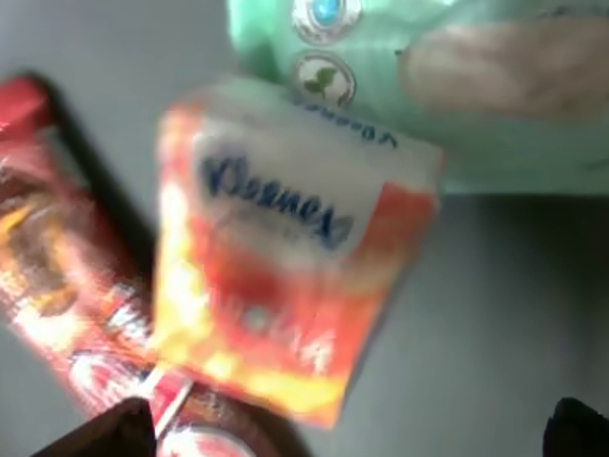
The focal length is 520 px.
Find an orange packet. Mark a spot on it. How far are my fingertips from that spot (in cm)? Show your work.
Where the fingertips would meet: at (342, 426), depth ≈ 9.5 cm
Orange packet: at (301, 198), depth ≈ 9.4 cm
Ahead = object depth - fingertip depth = 9.4 - 9.5 = -0.1 cm
Right of the fingertips ≈ -0.8 cm
Down from the fingertips ≈ -4.2 cm
Total distance = √(ahead² + right² + down²) = √((-0.1)² + (-0.8)² + (-4.2)²) = 4.3 cm
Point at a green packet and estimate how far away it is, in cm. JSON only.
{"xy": [586, 70], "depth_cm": 10.0}
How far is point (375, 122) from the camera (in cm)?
10.8
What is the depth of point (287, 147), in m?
0.094
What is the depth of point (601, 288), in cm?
14.6
